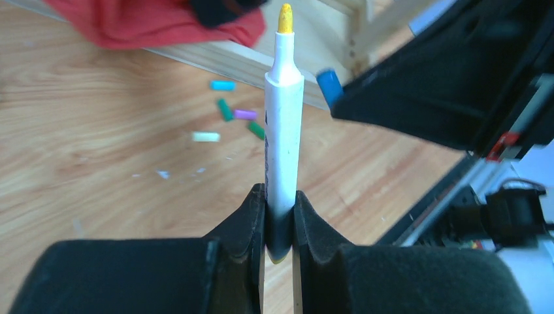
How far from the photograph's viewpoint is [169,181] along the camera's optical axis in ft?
1.038

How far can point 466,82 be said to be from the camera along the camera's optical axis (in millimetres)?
141

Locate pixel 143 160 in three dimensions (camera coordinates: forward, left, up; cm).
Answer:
(31.0, 15.3, -0.1)

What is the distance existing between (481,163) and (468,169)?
0.158 feet

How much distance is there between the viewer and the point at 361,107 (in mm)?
168

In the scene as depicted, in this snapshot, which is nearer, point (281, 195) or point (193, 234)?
point (281, 195)

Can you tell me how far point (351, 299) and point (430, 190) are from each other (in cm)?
55.5

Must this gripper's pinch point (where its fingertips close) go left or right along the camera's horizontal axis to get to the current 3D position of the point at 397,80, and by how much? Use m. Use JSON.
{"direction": "right", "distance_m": 0.063}

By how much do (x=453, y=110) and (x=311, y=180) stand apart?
26.6cm

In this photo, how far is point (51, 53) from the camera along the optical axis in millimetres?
298

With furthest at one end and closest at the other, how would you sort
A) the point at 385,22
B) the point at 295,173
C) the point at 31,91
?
1. the point at 385,22
2. the point at 31,91
3. the point at 295,173

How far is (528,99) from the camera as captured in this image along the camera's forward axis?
121 mm

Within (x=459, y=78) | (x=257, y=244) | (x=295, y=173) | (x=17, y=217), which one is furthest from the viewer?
(x=17, y=217)

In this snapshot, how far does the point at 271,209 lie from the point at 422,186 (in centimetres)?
47.3

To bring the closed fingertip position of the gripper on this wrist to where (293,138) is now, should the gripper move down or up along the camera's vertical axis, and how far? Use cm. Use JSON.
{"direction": "up", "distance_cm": 2.6}

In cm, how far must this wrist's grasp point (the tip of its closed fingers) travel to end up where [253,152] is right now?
22.9

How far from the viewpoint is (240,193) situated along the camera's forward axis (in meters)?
0.349

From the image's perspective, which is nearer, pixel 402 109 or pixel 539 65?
pixel 539 65

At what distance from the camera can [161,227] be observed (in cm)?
30.0

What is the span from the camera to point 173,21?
301 mm

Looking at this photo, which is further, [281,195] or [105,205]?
[105,205]

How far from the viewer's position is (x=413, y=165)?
515 millimetres

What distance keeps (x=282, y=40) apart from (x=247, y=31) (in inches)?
12.94

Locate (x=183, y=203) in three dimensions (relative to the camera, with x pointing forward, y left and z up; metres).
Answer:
(0.317, 0.110, -0.049)

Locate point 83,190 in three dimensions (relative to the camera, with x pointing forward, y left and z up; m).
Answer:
(0.278, 0.197, -0.030)

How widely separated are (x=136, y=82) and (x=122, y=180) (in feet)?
0.390

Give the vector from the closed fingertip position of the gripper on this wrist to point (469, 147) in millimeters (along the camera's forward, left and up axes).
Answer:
(2, -102, 25)
